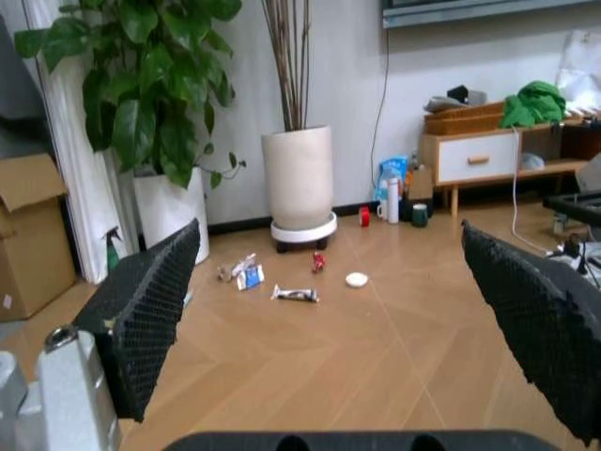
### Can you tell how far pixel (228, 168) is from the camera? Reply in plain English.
The distance from the camera to pixel (228, 168) is 2.10 meters.

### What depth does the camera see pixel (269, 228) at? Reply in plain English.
The camera depth at pixel (269, 228) is 2.14 meters.

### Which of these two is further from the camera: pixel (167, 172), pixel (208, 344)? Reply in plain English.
Comparing how far pixel (167, 172) and pixel (208, 344) are from the camera, the farther is pixel (167, 172).

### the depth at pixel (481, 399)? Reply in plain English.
The distance from the camera to pixel (481, 399) is 0.76 meters.

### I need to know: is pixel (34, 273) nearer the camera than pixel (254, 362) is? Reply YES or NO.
NO.

